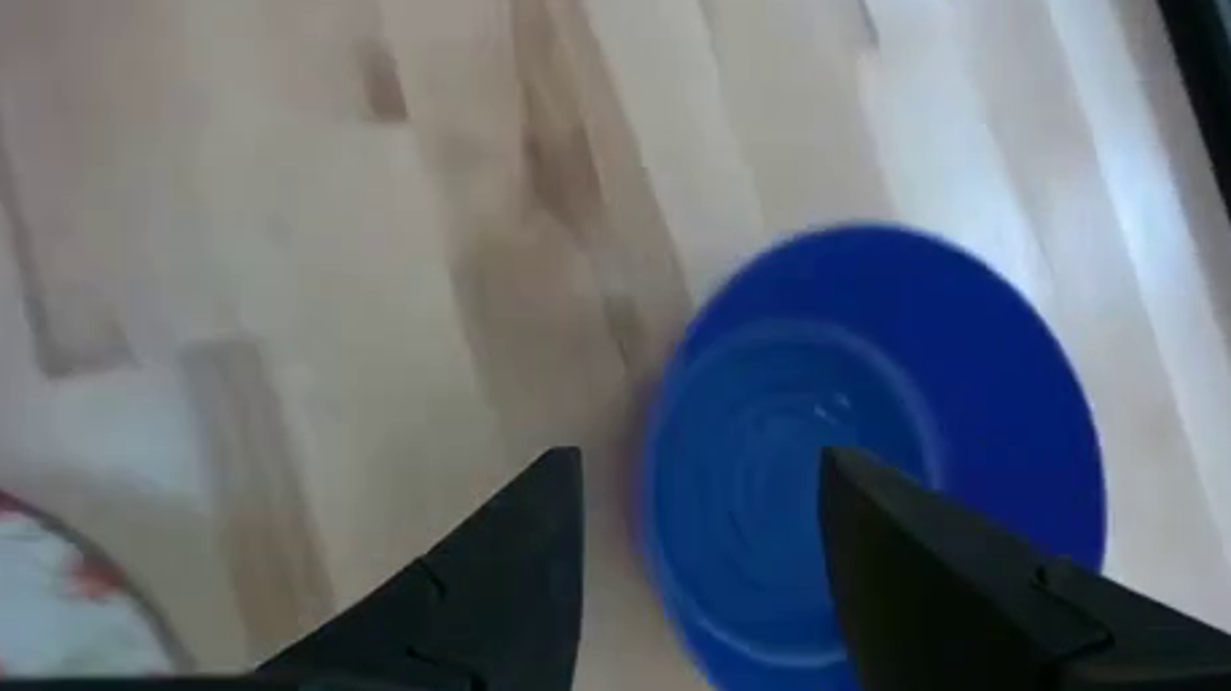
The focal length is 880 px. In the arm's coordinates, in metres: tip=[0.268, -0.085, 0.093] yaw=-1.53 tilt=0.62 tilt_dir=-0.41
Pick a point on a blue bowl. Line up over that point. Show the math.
Blue bowl: at (783, 471)
Going straight down, the gripper lands at: (553, 512)
Gap right in the image ≈ 0.061 m
Gap up in the image ≈ 0.011 m
Image right, in the arm's axes = (cos(yaw), sin(yaw)) = (cos(-1.53), sin(-1.53)) = (0.041, -0.999)
Image up, in the arm's axes = (-sin(yaw), cos(yaw)) = (0.999, 0.041)
Move = gap right × image right + gap up × image up = 0.061 × (0.041, -0.999) + 0.011 × (0.999, 0.041) = (0.013, -0.060) m
New position = tip + move = (0.268, -0.085) + (0.013, -0.060) = (0.281, -0.145) m
Length of the move = √(0.013² + (-0.060)²) = 0.061 m
Lined up before the move (within 0.02 m)? 0.061 ≥ 0.02, so no
